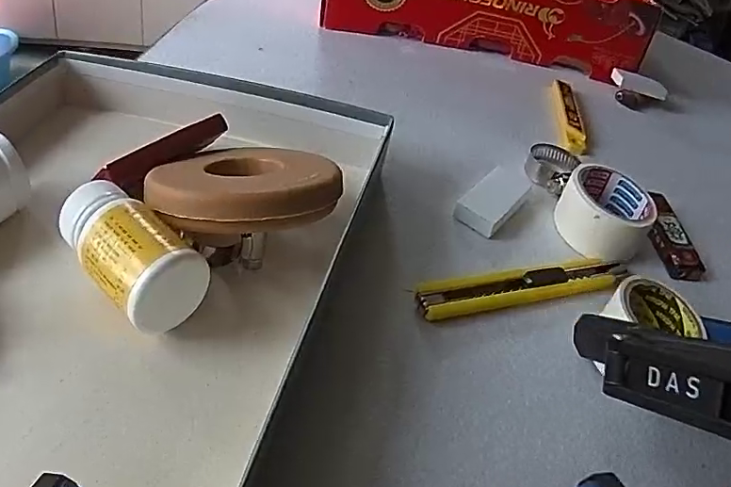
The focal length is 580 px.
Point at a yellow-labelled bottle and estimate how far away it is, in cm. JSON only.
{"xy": [129, 251], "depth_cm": 19.1}
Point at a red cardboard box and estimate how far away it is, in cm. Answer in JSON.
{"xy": [574, 13], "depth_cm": 40.3}
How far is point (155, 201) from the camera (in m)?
0.213
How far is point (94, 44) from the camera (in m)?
1.377
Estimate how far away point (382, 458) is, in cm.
19.8
